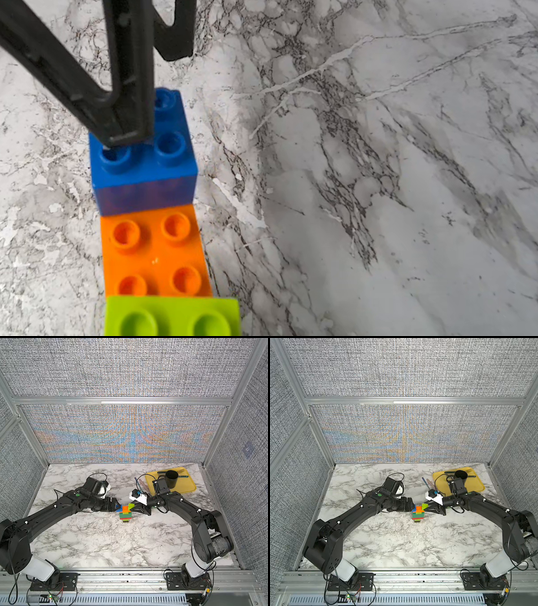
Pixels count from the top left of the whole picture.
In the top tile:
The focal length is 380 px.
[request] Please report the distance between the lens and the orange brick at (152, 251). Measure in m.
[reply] That's 0.111 m.
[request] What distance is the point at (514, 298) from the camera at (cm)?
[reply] 28.7 cm from the camera.
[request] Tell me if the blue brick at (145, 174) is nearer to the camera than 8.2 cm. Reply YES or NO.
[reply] NO.
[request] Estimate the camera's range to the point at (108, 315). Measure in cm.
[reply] Maybe 8.2 cm.
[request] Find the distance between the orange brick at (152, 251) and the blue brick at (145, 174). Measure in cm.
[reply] 2.3 cm or so.
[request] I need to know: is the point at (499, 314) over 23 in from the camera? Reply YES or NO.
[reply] NO.
